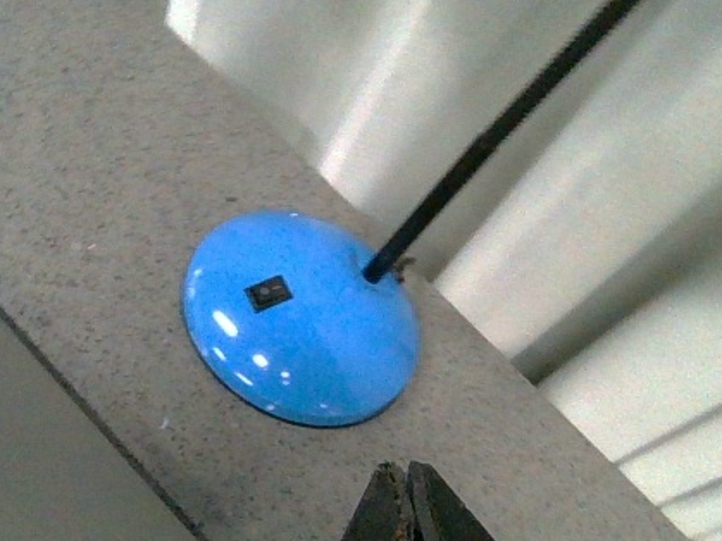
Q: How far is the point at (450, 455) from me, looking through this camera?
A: 15.0in
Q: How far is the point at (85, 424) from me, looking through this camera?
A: 11.5in
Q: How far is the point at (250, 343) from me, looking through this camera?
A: 13.5in
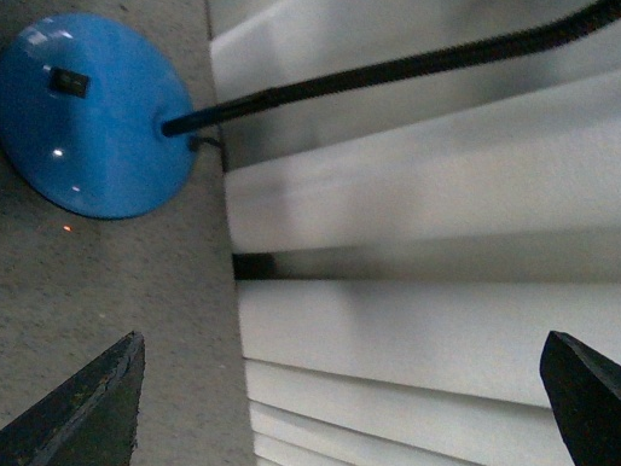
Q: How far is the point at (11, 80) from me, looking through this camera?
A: 11.1in
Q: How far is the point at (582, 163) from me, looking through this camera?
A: 8.5in
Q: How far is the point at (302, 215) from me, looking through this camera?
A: 13.7in
